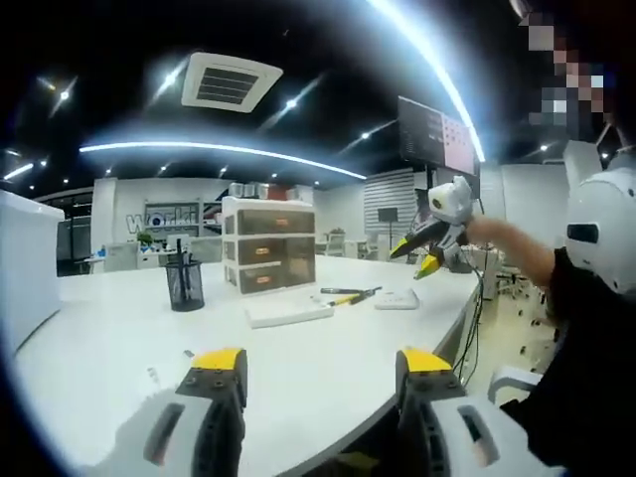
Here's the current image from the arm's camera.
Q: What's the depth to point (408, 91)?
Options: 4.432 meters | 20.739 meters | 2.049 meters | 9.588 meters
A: 2.049 meters
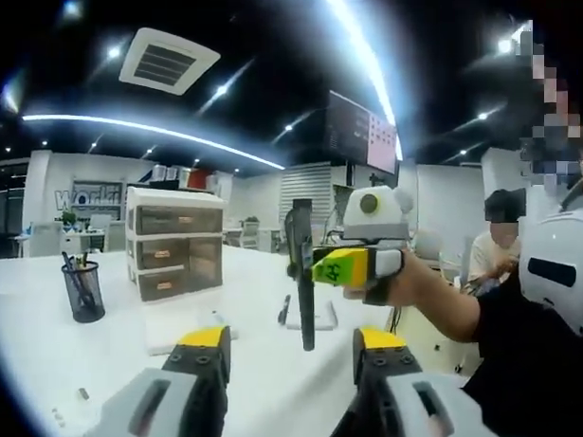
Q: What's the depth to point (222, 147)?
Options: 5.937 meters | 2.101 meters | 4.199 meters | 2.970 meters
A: 4.199 meters
